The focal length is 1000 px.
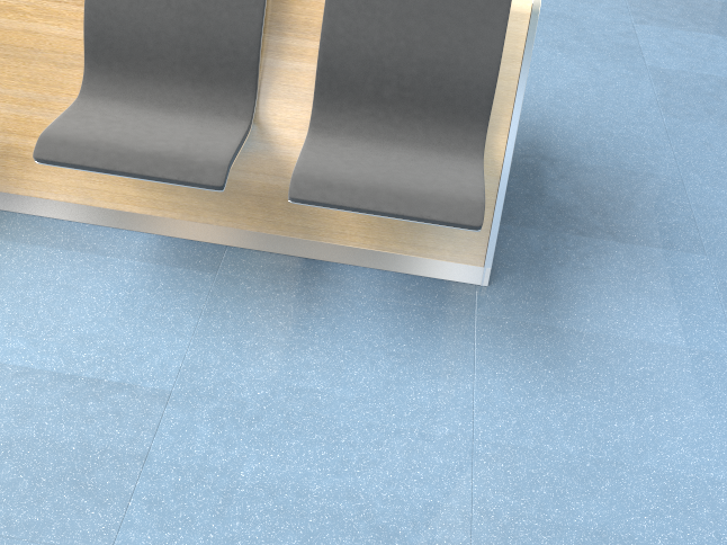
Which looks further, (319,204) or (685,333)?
(685,333)

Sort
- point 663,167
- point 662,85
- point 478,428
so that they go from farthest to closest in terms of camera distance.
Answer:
point 662,85
point 663,167
point 478,428

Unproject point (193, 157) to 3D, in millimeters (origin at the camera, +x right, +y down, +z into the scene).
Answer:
(-433, -293, 2520)

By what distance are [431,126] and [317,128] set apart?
0.32 meters

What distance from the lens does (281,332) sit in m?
2.65

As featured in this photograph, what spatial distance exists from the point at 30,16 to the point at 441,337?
1460 mm

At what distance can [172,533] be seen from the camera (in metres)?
2.09

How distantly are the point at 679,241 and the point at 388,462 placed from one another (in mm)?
1441

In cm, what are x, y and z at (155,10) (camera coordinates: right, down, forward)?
(-56, -71, 269)

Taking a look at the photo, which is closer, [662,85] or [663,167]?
[663,167]

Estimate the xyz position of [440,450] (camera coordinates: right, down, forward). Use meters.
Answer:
(0.18, 0.42, 2.37)

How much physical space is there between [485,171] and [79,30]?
1215mm

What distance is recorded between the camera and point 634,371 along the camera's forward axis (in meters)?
2.69

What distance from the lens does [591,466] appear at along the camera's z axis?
2.39 m

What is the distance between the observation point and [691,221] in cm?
336

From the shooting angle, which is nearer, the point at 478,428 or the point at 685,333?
the point at 478,428

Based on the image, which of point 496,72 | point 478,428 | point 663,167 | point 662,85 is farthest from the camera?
point 662,85

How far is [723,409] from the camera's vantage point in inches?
103

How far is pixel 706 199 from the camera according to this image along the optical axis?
349cm

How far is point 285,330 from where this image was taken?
8.71 feet

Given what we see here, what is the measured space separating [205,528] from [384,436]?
0.50 metres

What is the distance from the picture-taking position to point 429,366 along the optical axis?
261 cm

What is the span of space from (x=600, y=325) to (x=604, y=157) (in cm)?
102
